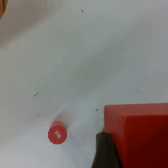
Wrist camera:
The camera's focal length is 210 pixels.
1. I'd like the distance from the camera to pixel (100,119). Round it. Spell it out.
Thirty-eight centimetres
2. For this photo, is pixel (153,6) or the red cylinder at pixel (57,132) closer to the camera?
The red cylinder at pixel (57,132)
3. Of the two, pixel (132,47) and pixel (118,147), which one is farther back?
Pixel (132,47)
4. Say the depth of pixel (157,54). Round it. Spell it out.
Forty-one centimetres
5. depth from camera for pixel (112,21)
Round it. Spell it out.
Forty centimetres
